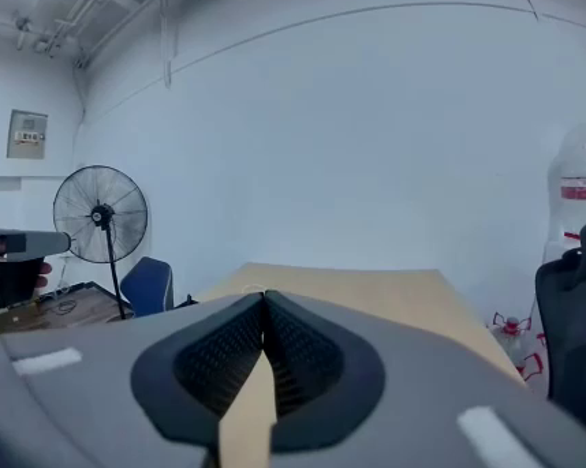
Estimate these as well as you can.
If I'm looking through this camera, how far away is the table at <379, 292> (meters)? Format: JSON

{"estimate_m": 0.818}

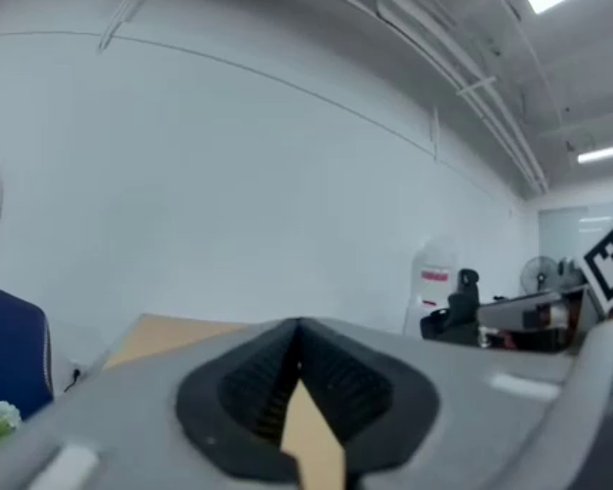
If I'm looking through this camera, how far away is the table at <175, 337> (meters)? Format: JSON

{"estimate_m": 0.704}

